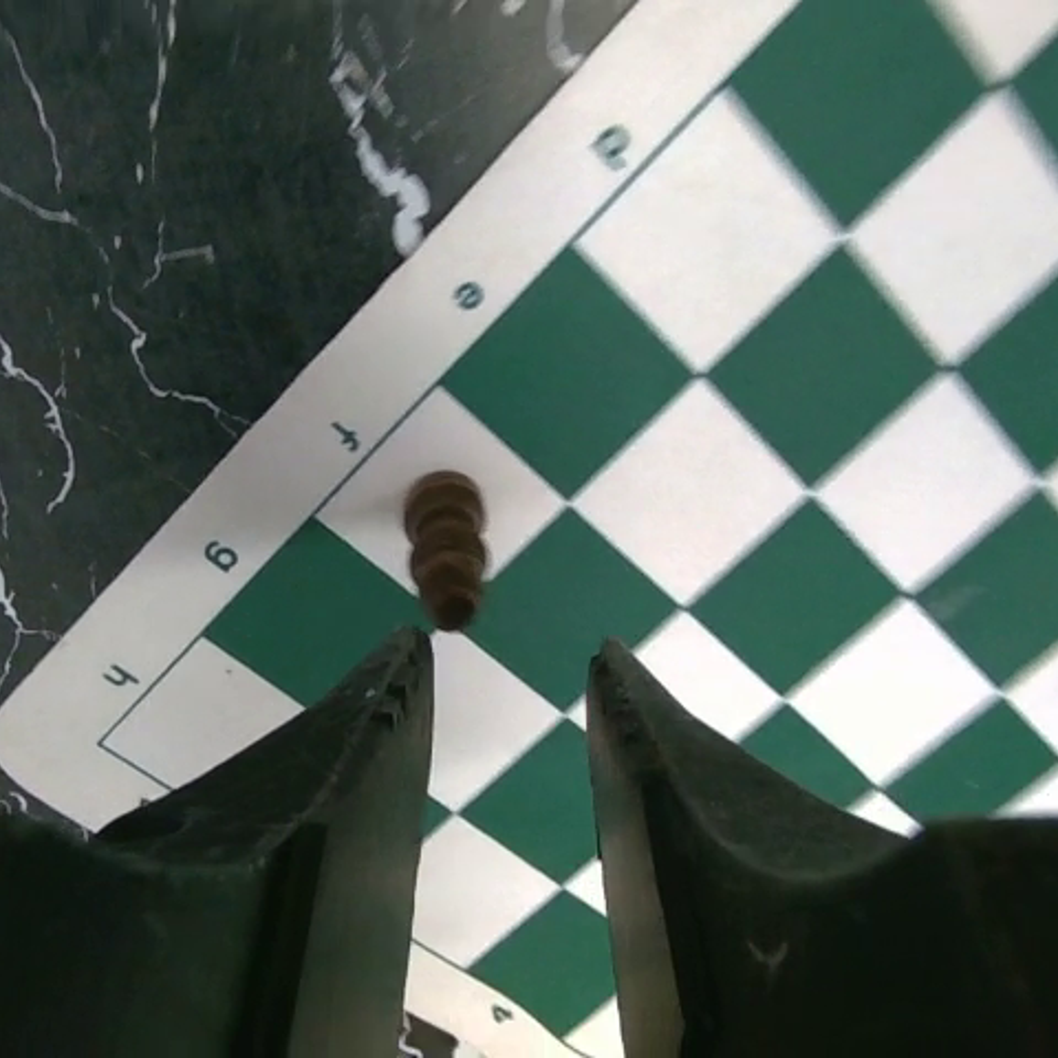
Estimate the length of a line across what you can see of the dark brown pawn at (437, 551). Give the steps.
Real size ≈ 1.4 cm
Opposite edges: (411, 554), (485, 547)
Size in the image = √((485 - 411)² + (554 - 547)²) = 74 px
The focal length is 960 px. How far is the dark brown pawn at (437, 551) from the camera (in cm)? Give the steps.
Distance from the camera = focal length × real size / size in the image = 960 × 1.4 / 74 = 18.2 cm
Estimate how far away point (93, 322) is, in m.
0.174
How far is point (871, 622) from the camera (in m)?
0.216
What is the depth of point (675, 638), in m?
0.213
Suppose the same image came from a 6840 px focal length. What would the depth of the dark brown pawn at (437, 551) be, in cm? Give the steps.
Distance from the camera = focal length × real size / size in the image = 6840 × 1.4 / 74 = 129.4 cm
